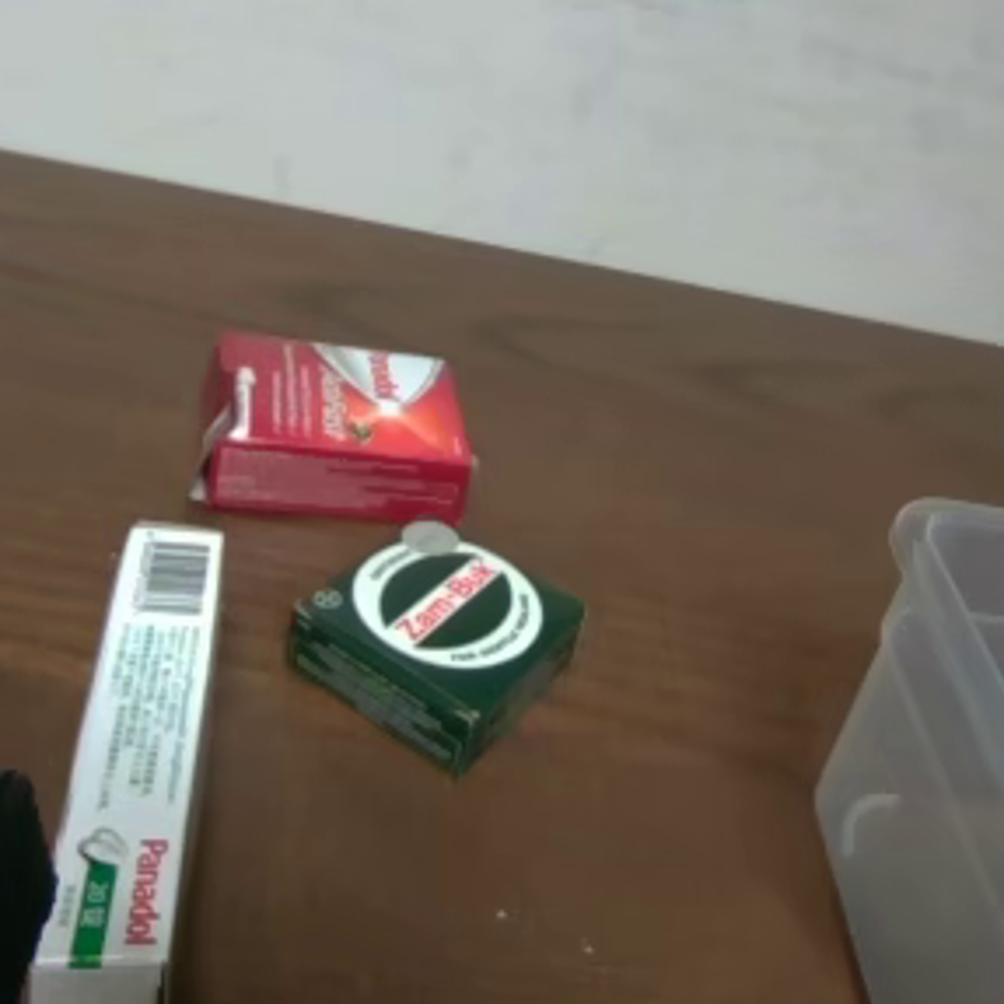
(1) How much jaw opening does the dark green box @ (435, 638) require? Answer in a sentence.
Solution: I'd put it at 2.5 inches.
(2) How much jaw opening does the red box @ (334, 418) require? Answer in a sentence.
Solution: I'd put it at 3.5 inches.
